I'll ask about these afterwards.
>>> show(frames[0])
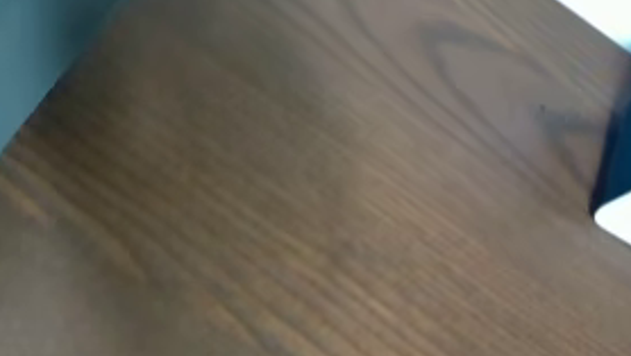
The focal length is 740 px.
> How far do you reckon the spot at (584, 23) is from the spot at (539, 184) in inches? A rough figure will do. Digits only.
6
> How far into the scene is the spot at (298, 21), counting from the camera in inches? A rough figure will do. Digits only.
19
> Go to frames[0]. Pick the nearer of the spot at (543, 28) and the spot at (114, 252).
spot at (114, 252)
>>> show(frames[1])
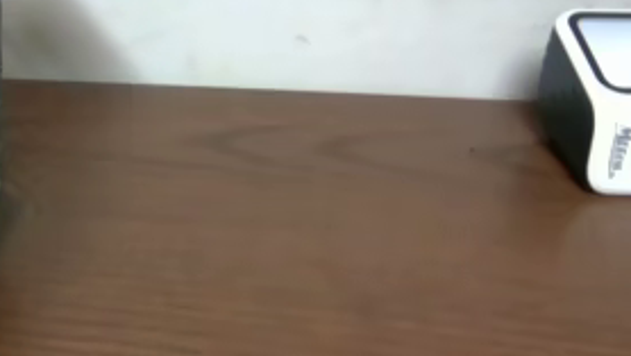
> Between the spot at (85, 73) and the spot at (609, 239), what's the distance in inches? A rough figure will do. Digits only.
16
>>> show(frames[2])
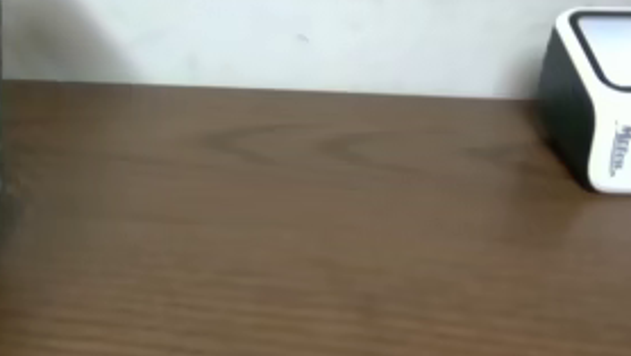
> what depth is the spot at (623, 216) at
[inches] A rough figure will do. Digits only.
19
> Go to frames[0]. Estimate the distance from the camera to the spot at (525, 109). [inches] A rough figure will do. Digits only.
22
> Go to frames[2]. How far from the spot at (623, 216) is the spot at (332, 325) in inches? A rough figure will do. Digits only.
9
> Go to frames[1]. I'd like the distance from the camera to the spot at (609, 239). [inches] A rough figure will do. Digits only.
18
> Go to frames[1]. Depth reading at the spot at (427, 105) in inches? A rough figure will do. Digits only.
24
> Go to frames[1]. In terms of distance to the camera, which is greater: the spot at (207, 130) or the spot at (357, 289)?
spot at (207, 130)
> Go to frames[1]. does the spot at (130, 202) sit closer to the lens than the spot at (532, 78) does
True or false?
true
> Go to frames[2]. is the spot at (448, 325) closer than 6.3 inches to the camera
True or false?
false
